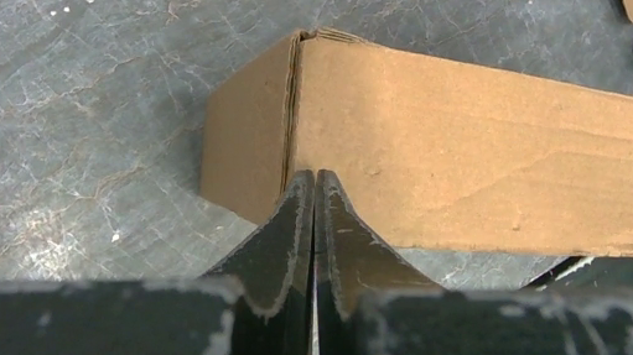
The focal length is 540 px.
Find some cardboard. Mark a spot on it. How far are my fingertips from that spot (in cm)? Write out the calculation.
Where the fingertips would meet: at (314, 182), depth: about 14.9 cm
Cardboard: at (486, 157), depth: about 17.3 cm
Ahead = object depth - fingertip depth = 17.3 - 14.9 = 2.4 cm
Right of the fingertips: about 5.5 cm
Down from the fingertips: about -0.5 cm
Straight-line distance = sqrt(ahead^2 + right^2 + down^2) = sqrt(2.4^2 + 5.5^2 + (-0.5)^2) = 6.0 cm
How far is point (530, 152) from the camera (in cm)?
17.9
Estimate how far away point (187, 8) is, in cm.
32.3
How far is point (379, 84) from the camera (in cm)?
16.4
